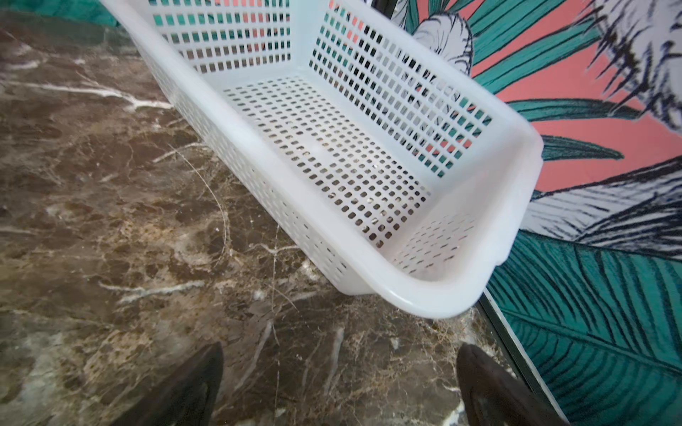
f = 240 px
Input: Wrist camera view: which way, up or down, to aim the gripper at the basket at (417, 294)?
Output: Up.
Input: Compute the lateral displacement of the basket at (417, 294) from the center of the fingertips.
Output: Right by 34 mm.
